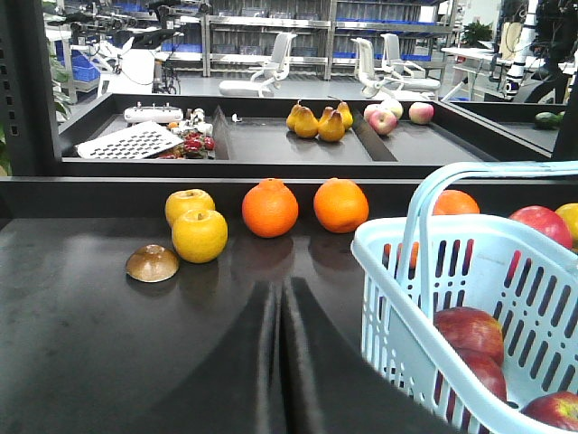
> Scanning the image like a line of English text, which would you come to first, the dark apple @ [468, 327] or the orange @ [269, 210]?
the orange
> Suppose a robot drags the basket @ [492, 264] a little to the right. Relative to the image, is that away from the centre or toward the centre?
away from the centre
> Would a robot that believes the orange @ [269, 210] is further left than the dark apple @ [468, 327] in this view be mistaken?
no
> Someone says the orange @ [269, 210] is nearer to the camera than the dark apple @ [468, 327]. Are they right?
no
